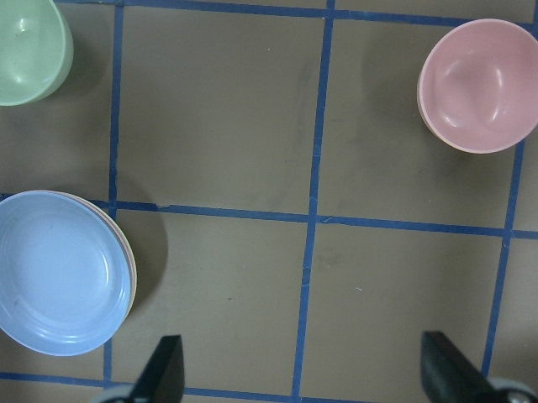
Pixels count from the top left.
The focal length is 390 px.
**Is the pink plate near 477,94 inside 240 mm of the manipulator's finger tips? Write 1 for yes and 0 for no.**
0

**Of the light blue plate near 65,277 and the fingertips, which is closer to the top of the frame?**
the light blue plate near 65,277

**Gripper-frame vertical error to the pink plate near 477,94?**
15.4 cm up

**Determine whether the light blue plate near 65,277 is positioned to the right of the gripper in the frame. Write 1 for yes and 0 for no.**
0

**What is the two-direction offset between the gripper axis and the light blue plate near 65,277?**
27.0 cm left; 6.7 cm down

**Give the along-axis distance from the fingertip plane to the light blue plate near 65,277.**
32.3 cm

